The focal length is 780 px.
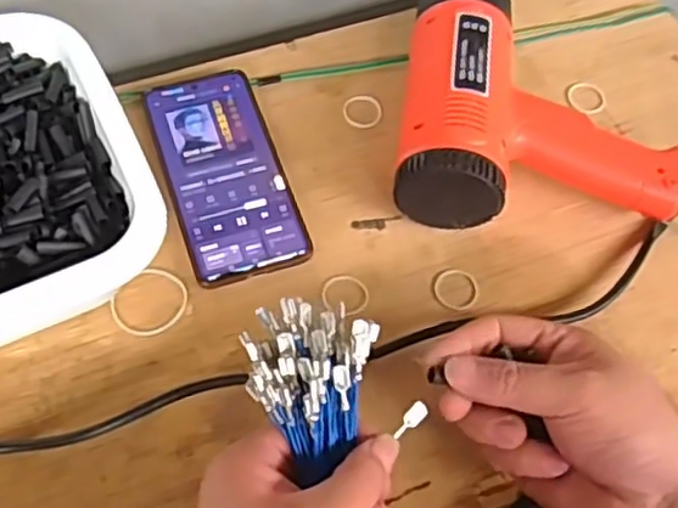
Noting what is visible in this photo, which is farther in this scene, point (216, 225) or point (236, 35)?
point (236, 35)

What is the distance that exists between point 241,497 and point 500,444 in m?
0.134

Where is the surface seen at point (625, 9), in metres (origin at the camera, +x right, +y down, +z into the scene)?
(0.242, -0.207, 0.667)

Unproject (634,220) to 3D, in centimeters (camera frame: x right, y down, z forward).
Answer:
(20.3, -2.3, 54.2)

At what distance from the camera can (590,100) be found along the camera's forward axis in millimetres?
604

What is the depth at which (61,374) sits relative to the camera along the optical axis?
465 millimetres

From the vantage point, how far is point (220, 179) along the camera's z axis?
53.1 centimetres

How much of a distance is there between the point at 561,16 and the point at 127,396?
470 millimetres

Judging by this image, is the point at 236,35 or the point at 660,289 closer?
the point at 660,289

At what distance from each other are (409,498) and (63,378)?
21.4 centimetres

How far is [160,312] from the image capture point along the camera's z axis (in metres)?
0.487

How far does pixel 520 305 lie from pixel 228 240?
0.634 feet

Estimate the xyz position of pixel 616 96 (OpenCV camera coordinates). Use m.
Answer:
(0.215, -0.122, 0.611)

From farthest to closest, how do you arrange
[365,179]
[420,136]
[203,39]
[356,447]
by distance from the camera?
[203,39], [365,179], [420,136], [356,447]

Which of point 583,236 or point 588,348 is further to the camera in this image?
point 583,236

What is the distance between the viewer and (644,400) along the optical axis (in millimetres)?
376

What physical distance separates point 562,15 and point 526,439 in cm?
41.0

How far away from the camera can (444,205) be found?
49.9 centimetres

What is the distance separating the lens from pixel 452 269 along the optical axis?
51.7 cm

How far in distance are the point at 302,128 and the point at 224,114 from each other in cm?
5.7

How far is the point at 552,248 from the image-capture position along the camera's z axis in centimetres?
53.1

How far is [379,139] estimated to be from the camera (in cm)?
56.9

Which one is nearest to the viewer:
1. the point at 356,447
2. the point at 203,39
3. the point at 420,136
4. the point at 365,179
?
the point at 356,447
